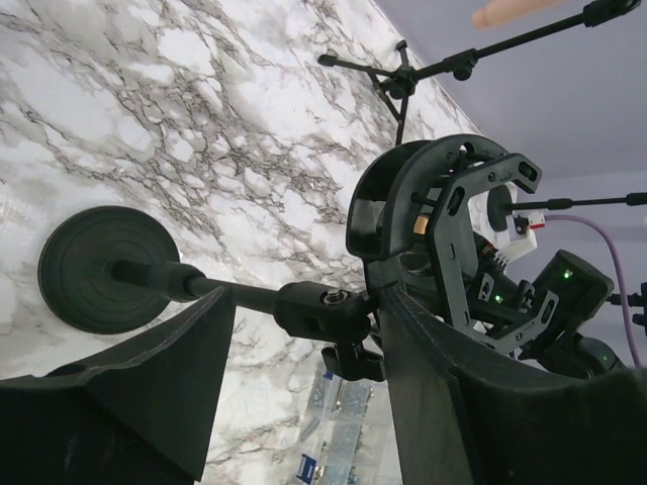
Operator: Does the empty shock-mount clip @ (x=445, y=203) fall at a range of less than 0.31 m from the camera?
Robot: Yes.
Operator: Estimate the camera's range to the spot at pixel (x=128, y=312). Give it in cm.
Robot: 33.9 cm from the camera.
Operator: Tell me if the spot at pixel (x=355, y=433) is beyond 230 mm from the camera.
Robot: Yes.
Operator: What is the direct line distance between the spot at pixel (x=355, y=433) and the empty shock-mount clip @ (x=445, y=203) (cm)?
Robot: Around 50.2 cm, point to point.
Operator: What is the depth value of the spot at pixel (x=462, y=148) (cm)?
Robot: 15.9 cm or so.
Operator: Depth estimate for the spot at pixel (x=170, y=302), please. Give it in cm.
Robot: Estimated at 37.5 cm.
